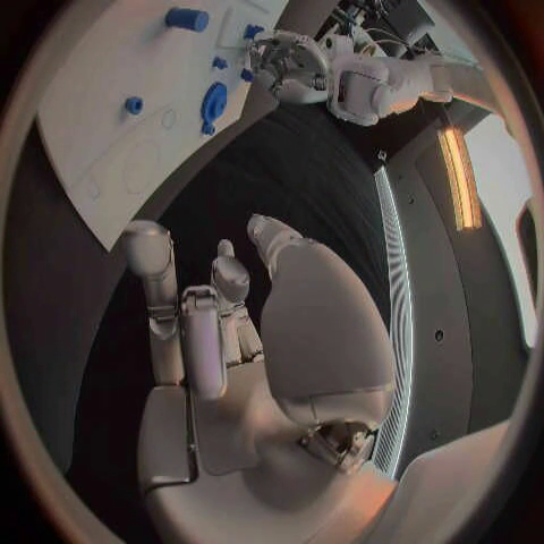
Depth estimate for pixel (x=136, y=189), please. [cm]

~15.5 cm

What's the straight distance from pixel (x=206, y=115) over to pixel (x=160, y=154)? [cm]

~9.7 cm

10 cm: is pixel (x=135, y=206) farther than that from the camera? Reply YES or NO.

YES

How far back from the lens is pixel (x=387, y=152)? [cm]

~198.5 cm

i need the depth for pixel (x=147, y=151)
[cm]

~13.8 cm

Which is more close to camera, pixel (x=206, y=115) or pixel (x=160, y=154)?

Pixel (x=160, y=154)

